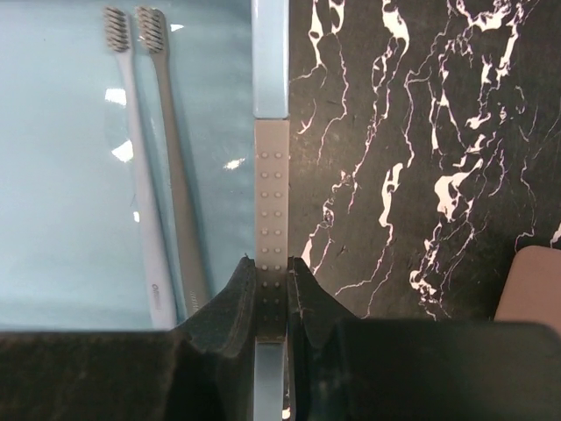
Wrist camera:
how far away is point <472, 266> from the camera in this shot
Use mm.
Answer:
334 mm.
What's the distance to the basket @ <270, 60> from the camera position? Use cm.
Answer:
11.2 cm.
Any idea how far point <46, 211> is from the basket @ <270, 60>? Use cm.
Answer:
21.6 cm.
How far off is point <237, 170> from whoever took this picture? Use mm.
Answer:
270 mm.
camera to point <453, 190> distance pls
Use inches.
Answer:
12.5 in.
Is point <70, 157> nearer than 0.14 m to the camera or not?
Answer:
No.
